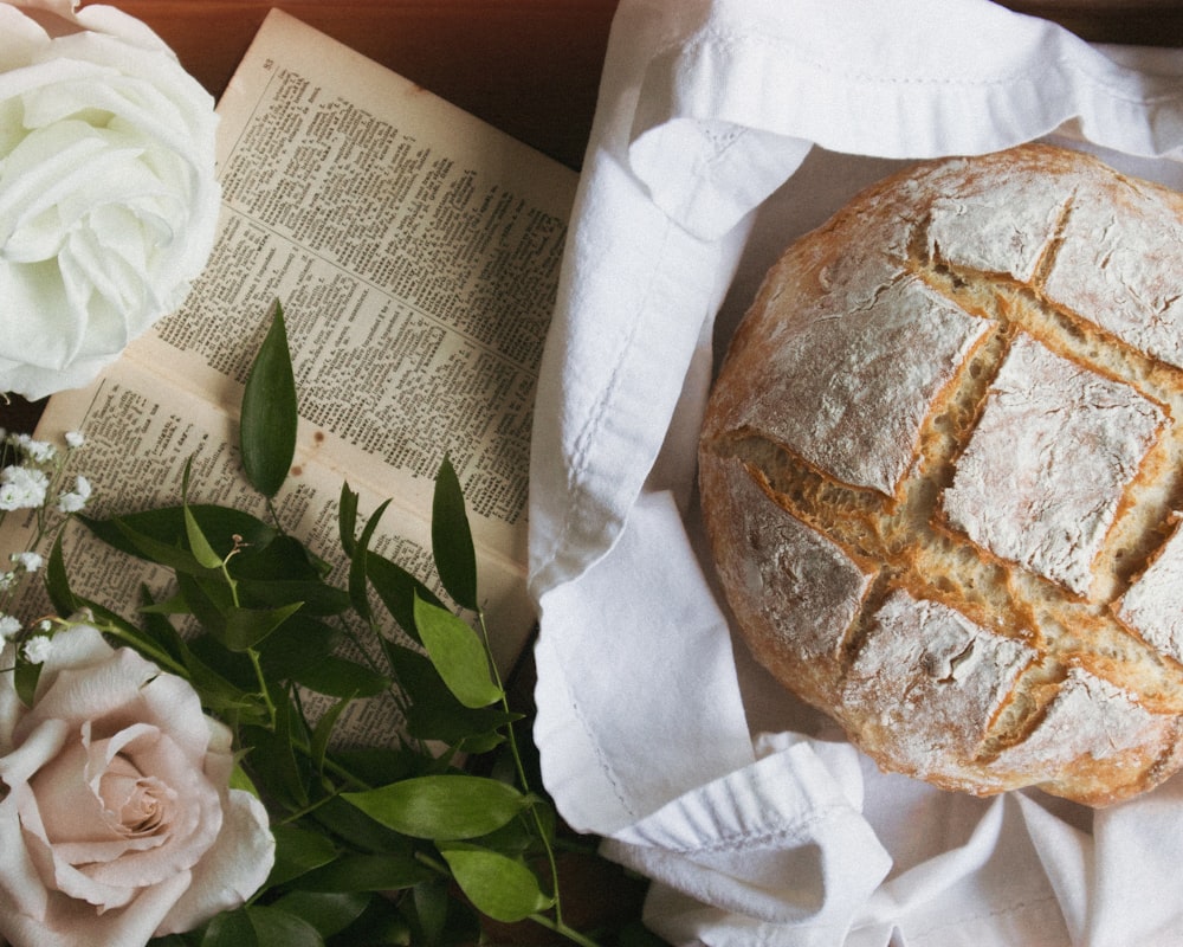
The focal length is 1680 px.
Any idea how wide the leaf stem at pixel [527, 786] is? (Unit: mm) Answer in a sentence.
Width-wise, the leaf stem at pixel [527, 786] comes in at 2 millimetres.
Whats the length of the green leaf at pixel [175, 527]
(Unit: mm) Answer in a sentence.
Physically, the green leaf at pixel [175, 527] is about 62 millimetres in length.
How far apart, point to point, are the book page at pixel [381, 271] and the leaf stem at pixel [527, 786]? (Unit: mm) Answer in a sentence.
The estimated distance from the leaf stem at pixel [527, 786] to the book page at pixel [381, 271] is 174 millimetres.
The green leaf at pixel [175, 527] and the rose petal at pixel [227, 865]: distance? (Unit: mm) Reply in plain English.
Straight-line distance, the green leaf at pixel [175, 527] to the rose petal at pixel [227, 865]: 121 millimetres.
